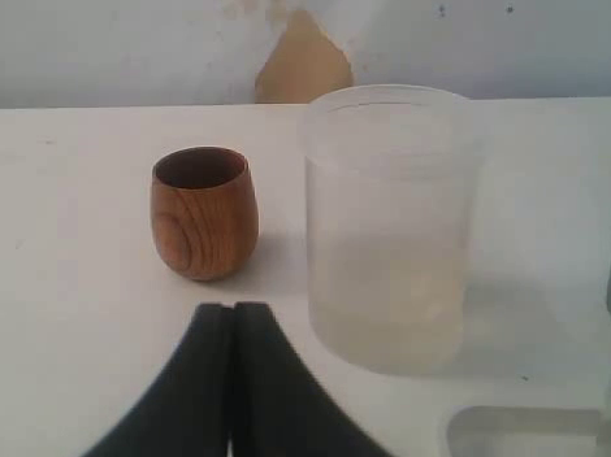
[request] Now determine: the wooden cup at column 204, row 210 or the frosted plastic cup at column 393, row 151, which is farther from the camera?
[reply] the wooden cup
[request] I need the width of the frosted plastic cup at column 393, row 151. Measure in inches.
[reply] 3.3 in
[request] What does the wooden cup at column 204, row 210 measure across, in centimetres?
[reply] 7.0 cm
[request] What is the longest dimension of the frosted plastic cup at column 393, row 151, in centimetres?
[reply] 16.2 cm
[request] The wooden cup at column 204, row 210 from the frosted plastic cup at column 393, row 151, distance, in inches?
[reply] 5.1 in
